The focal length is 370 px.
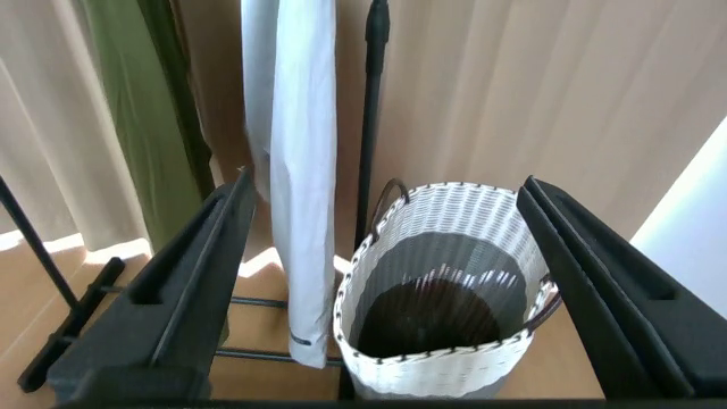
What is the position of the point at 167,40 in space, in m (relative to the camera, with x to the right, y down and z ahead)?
(-0.251, -0.212, 0.475)

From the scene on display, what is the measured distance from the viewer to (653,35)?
721mm

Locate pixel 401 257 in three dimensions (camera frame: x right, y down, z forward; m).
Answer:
(0.097, 0.128, 0.892)

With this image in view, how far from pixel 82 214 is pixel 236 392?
2.163ft

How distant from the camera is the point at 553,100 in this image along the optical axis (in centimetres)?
82.8

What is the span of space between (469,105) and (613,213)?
1.737ft

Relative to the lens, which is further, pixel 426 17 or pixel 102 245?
pixel 102 245

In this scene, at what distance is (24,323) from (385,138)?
3.334 feet

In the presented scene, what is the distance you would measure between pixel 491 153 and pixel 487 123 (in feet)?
0.28

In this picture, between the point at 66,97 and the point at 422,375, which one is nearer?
the point at 422,375

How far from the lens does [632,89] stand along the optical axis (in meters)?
0.79

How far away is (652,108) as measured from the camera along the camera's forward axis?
808 mm

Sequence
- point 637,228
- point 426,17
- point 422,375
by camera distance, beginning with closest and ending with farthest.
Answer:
point 422,375 → point 426,17 → point 637,228

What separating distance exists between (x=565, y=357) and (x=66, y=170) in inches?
55.02

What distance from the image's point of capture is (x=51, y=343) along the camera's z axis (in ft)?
2.86

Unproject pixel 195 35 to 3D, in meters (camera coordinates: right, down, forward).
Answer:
(-0.333, -0.340, 0.741)

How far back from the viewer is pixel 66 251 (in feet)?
3.60

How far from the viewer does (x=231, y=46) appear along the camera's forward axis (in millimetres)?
769

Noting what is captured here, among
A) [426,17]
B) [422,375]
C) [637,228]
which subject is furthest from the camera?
[637,228]

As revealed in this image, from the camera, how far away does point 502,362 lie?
55.1cm

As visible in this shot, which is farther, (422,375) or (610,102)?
(610,102)

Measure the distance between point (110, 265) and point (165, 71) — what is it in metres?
0.81

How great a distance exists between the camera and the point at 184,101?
21.26 inches
